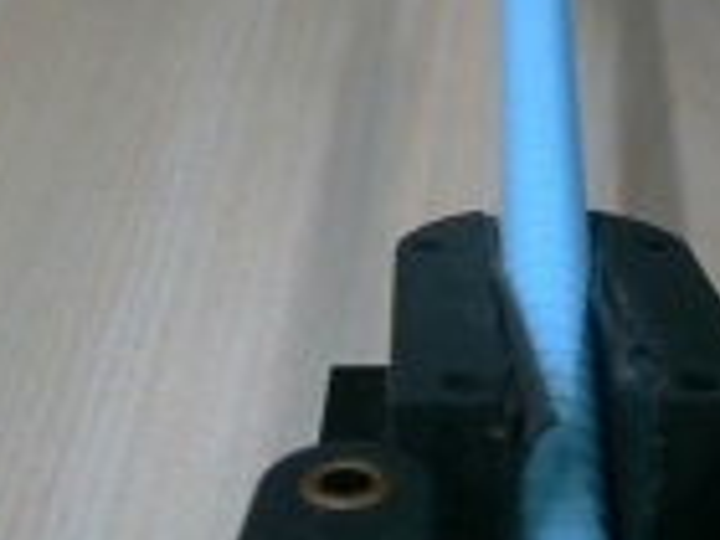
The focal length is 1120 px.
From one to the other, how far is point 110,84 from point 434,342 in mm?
139

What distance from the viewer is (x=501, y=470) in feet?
0.207

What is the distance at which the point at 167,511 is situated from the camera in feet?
0.461

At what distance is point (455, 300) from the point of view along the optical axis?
76mm

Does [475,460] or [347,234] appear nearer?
[475,460]

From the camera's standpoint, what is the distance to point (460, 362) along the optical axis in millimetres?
67

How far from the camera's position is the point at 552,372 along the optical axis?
0.246ft

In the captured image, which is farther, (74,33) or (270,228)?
(74,33)

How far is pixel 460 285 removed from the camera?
7.8 centimetres

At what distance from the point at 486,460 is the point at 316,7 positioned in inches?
5.99

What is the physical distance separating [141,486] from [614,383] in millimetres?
88

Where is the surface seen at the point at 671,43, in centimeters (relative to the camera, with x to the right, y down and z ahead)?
(5.3, -3.8, 18.4)

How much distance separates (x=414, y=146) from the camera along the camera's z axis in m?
0.176

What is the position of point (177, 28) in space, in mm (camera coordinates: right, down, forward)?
(-33, -44, 203)

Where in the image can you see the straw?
(542, 126)

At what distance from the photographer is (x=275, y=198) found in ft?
0.567

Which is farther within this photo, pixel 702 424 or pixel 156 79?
pixel 156 79

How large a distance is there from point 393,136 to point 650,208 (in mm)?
43
